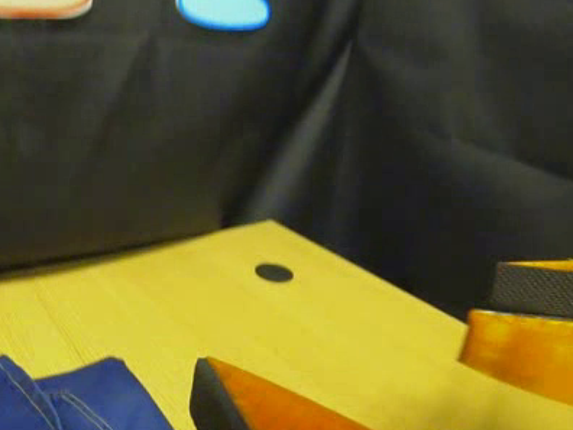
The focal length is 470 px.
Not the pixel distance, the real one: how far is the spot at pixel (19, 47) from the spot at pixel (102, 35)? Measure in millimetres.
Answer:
93 millimetres
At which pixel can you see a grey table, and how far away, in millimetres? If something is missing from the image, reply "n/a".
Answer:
n/a
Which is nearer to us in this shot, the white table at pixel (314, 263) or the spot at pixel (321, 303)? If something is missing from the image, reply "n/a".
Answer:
n/a
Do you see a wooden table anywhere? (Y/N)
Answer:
Y
